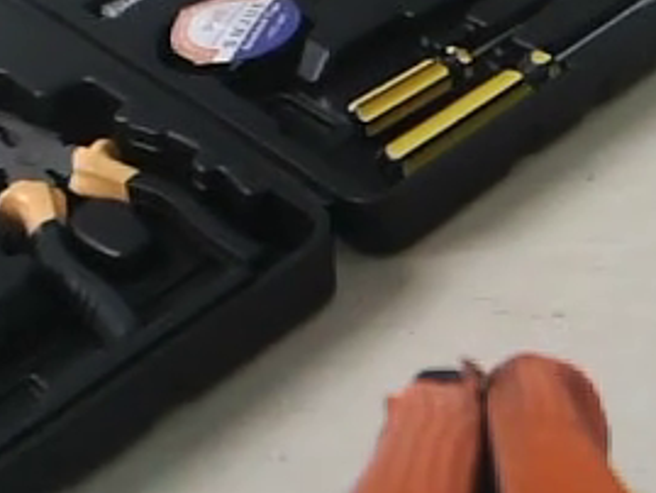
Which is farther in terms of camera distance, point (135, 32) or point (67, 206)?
point (135, 32)

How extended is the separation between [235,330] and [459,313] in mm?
68

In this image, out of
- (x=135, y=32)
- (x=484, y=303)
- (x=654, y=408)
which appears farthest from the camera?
(x=135, y=32)

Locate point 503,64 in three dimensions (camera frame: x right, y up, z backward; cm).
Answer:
(6.3, 6.6, -43.1)

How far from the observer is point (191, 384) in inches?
14.03

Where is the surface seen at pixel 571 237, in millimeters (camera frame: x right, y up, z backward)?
(79, 2, -385)

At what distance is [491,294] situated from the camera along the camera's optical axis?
14.71 inches

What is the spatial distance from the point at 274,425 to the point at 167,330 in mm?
41

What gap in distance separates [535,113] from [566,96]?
16 millimetres

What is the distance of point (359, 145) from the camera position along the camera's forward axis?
1.391ft

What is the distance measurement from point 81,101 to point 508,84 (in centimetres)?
15.7

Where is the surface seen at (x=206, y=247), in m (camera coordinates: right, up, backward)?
(-0.038, 0.000, -0.388)

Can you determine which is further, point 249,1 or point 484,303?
point 249,1

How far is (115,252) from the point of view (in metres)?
0.390

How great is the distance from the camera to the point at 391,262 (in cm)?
39.3

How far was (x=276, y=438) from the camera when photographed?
35.0 centimetres

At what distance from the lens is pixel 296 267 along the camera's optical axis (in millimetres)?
359

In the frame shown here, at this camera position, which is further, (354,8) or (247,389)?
(354,8)

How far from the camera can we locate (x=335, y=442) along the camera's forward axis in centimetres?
34.3

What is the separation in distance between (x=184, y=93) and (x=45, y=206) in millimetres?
63

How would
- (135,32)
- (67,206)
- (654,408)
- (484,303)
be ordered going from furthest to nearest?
1. (135,32)
2. (67,206)
3. (484,303)
4. (654,408)

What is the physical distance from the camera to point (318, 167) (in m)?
0.395

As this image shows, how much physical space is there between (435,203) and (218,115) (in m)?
0.085
